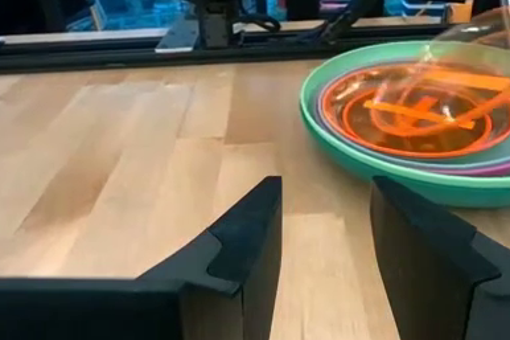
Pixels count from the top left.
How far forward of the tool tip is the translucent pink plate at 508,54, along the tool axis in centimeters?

approximately 31.6 cm

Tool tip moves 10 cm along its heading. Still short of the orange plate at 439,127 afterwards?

yes

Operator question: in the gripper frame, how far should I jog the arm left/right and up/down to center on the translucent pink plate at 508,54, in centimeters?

right: 20.6 cm; down: 2.8 cm

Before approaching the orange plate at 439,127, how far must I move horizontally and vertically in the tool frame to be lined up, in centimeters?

right: 11.0 cm; down: 6.6 cm

